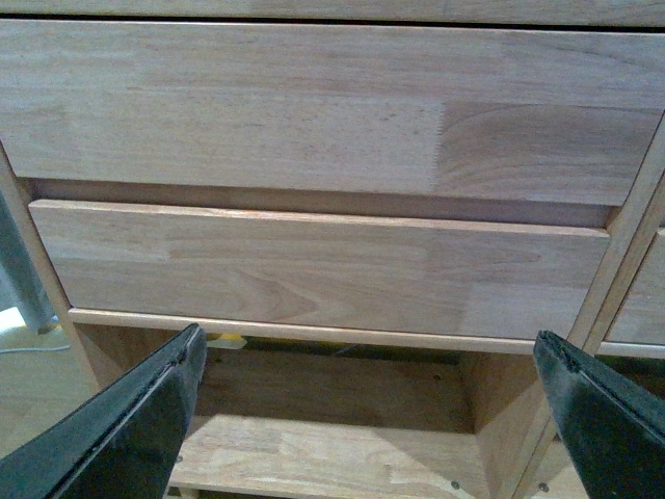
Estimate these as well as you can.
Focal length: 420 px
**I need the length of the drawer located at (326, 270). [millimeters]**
Probably 539 millimeters.

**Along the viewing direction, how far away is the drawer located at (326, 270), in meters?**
Somewhere near 0.408 meters.

